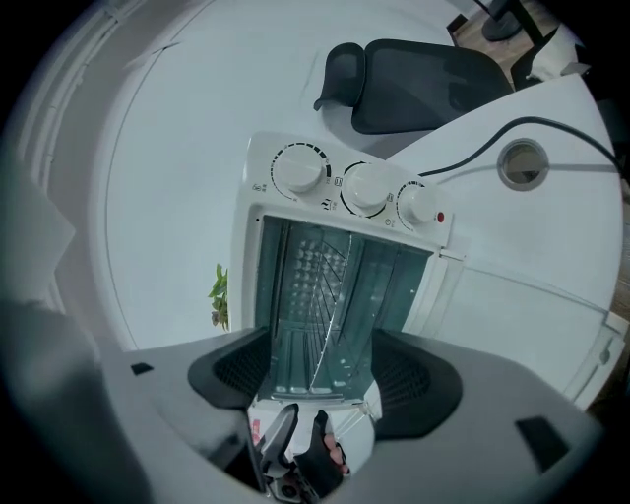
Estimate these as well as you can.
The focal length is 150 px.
Operator: Is the camera more than 19 centimeters away from pixel x=309, y=180? Write 1 for yes and 0 for no.
Robot: 0
Operator: I'd like the distance from the camera to pixel x=317, y=313. Tell me briefly.
Robot: Depth: 44.5 centimeters.
Operator: So how far away from us is pixel x=280, y=330 in this picture? Tell me briefly.
Robot: Depth: 41.0 centimeters.
